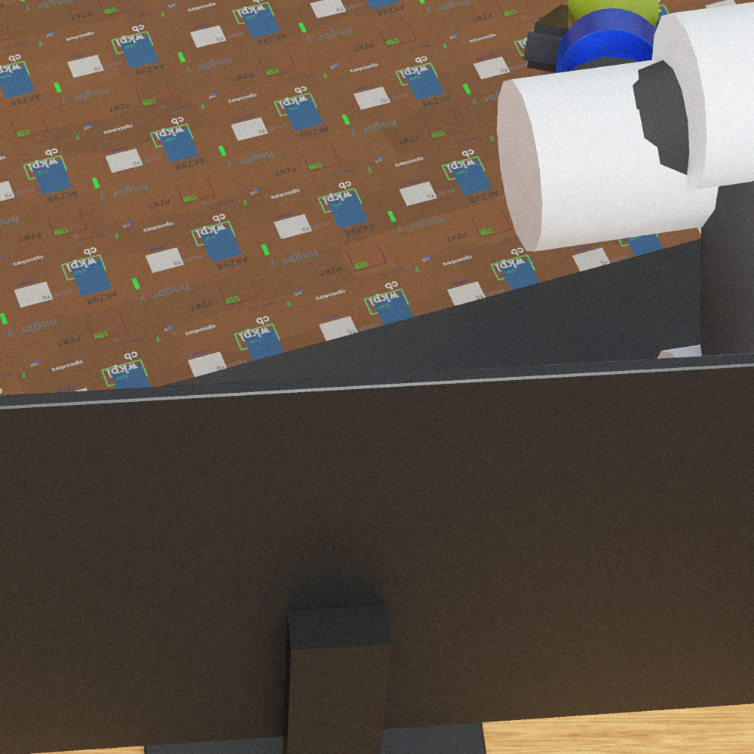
Prompt: I want to know how far the spot at pixel x=689, y=233 is from the camera. Tell me briefly.
Response: Approximately 3.2 meters.

Prompt: Is the spot at pixel x=26, y=99 or is the spot at pixel x=282, y=718 the farther one from the camera? Answer in a sentence.
Response: The spot at pixel x=26, y=99 lies farther out.

Prompt: Check which of the spot at pixel x=359, y=674 and the spot at pixel x=157, y=384 is farther from the camera. Tell me briefly.
Response: Looks like the spot at pixel x=157, y=384.

Prompt: How far away does the spot at pixel x=636, y=206 sit from the point where this was shot? Tell me briefly.
Response: Depth: 1.6 meters.

Prompt: how far is it the spot at pixel x=157, y=384 to the spot at pixel x=359, y=674
Tell me briefly.
Response: Around 1.5 meters.

Prompt: depth from camera for the spot at pixel x=512, y=598
Tell me briefly.
Response: Approximately 1.5 meters.

